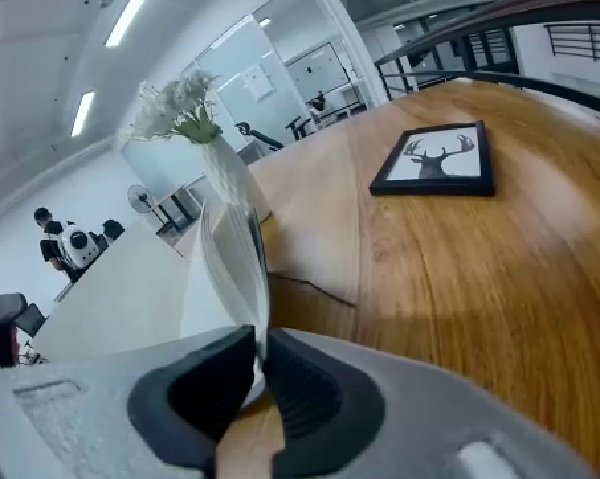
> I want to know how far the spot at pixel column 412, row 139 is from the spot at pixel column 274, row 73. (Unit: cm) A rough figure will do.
They're about 316 cm apart.
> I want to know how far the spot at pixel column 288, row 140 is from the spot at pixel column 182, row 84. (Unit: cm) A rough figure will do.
They're about 319 cm apart.
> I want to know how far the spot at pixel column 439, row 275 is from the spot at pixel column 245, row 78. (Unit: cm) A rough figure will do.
They're about 358 cm apart.
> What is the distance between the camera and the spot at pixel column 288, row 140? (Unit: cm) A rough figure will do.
306 cm or so.
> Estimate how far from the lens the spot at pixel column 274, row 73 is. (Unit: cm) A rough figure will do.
It's roughly 244 cm from the lens.
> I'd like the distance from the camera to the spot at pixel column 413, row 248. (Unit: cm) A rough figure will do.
It's roughly 19 cm from the lens.
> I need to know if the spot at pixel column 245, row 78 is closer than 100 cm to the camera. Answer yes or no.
No.
